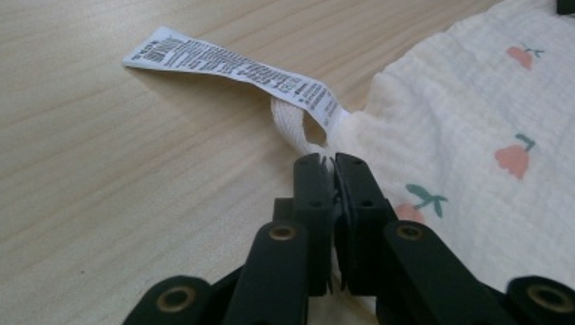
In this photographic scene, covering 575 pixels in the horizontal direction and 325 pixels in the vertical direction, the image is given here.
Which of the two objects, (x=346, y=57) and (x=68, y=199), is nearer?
(x=68, y=199)

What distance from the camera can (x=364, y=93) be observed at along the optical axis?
14.6 centimetres

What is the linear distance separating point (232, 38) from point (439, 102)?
10.0 centimetres

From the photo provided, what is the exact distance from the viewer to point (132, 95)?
0.12 metres

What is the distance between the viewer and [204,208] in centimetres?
10.7

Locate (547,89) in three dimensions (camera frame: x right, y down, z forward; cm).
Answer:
(14.4, -4.1, 17.4)

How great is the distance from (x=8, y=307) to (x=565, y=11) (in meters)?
0.32

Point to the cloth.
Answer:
[505,93]

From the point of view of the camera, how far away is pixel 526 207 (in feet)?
0.43

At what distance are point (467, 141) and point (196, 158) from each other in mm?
115

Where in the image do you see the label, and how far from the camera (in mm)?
(226, 65), 135 mm

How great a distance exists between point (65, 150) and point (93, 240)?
0.03m

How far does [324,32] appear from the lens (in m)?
0.16

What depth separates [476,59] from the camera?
6.86 inches

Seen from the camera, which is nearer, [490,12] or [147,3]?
[147,3]

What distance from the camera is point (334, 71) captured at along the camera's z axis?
0.15 meters

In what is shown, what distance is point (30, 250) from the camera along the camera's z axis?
0.09 meters

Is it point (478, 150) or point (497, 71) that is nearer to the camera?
point (478, 150)

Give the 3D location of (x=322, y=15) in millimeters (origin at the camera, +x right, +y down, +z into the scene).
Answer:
(19, -77, 170)
